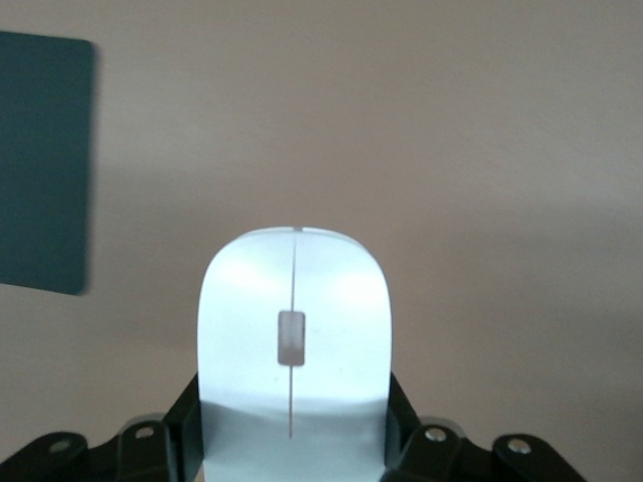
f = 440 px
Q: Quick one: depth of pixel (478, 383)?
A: 353 mm
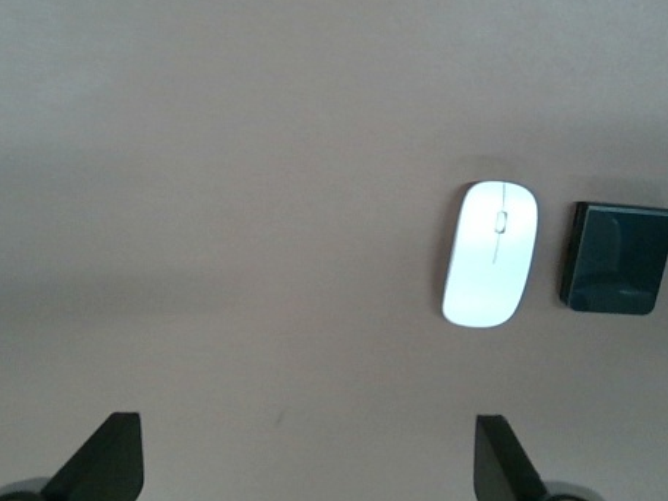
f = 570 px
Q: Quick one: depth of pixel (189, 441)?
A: 460 mm
